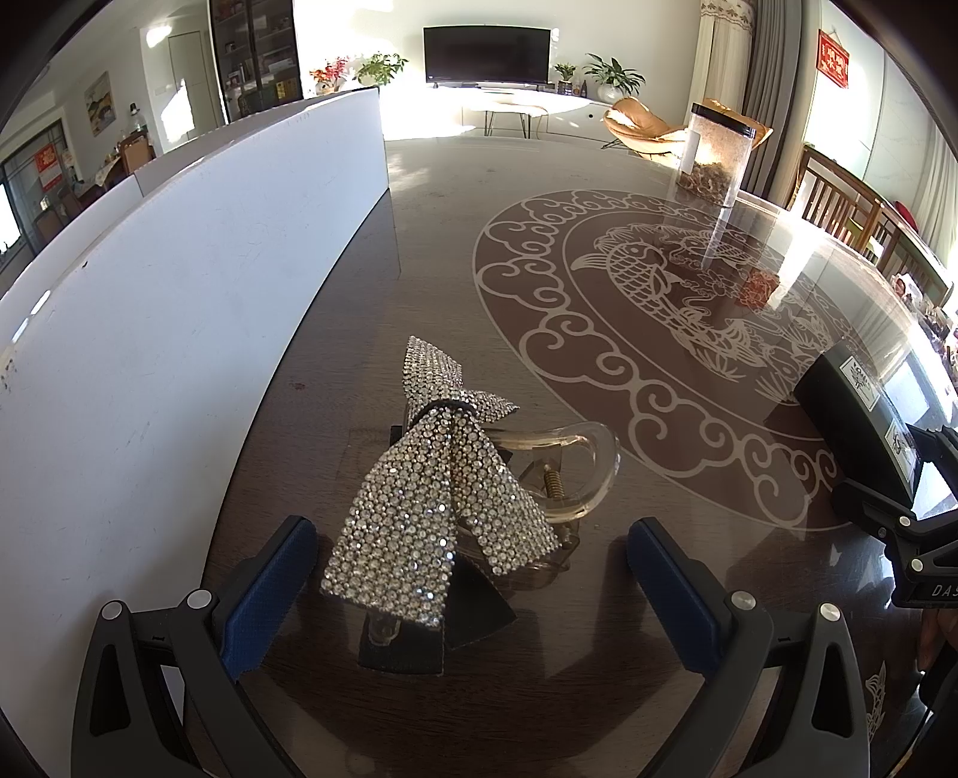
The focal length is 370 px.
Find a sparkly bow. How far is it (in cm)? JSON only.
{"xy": [443, 474], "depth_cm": 7.2}
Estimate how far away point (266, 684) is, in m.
0.09
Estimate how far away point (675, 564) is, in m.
0.08
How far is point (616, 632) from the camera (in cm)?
9.8
